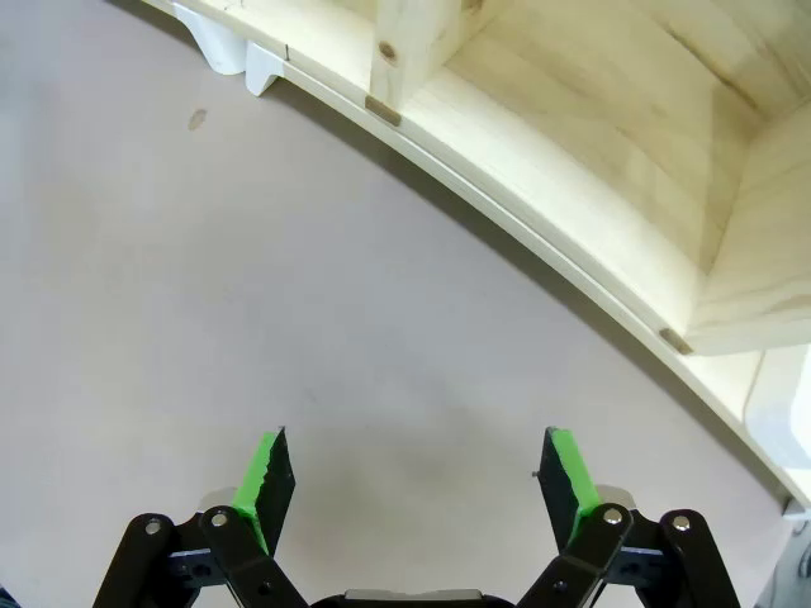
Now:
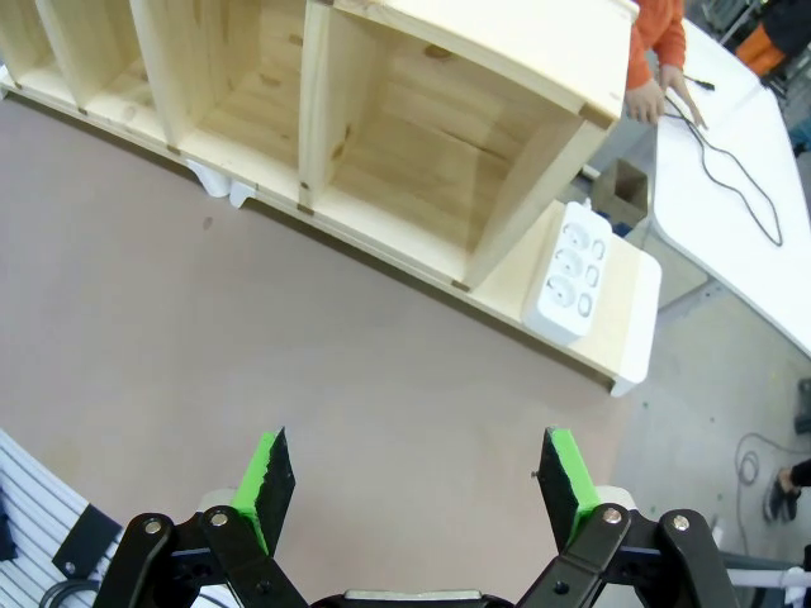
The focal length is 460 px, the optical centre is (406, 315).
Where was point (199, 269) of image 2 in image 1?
[165, 204]
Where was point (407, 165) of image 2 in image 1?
[601, 66]
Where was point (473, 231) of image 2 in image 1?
[709, 229]
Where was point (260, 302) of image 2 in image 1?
[264, 287]
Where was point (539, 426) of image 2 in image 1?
hidden
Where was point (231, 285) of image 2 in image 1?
[215, 244]
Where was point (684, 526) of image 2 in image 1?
on the gripper
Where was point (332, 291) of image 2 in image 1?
[412, 288]
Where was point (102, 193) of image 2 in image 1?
[54, 64]
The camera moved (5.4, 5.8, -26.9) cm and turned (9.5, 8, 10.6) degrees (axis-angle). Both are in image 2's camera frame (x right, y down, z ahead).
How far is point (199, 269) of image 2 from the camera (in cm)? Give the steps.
Match in image 1: (165, 204)
Lens distortion: too large to triangulate
Depth by eye ≈ 50.3 cm
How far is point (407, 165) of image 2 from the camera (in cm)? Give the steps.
Match in image 1: (601, 66)
Lens distortion: too large to triangulate
Depth by eye ≈ 52.7 cm
